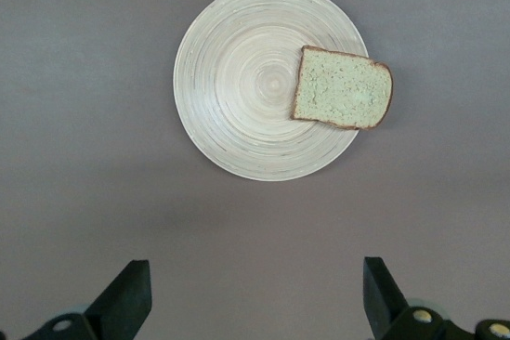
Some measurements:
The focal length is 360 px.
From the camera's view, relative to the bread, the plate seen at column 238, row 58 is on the left.
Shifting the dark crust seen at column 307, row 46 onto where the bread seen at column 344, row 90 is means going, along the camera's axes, 5.4 centimetres to the right, 6.8 centimetres down and 1.2 centimetres back.
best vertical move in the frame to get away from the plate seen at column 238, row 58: down
